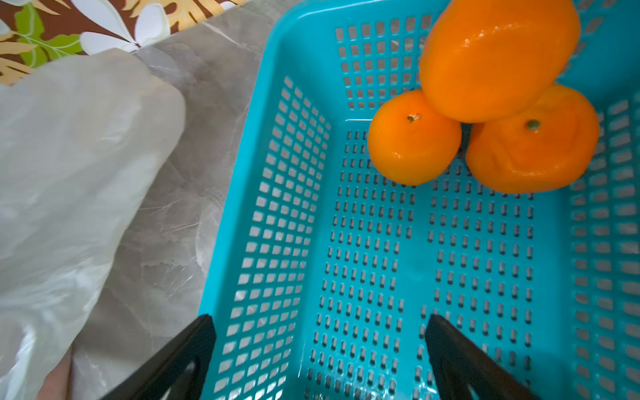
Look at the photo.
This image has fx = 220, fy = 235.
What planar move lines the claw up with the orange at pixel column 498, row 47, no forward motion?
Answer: 9.1 centimeters to the right, then 10.2 centimeters up
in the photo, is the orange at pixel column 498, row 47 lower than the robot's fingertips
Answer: No
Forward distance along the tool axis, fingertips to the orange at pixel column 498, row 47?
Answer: Approx. 7.3 centimeters
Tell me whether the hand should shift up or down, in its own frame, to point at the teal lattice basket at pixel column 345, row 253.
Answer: Down
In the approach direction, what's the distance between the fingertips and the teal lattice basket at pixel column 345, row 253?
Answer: Approx. 11.5 centimeters
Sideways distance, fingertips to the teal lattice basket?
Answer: 2.5 centimeters to the right
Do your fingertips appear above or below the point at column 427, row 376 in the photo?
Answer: Above
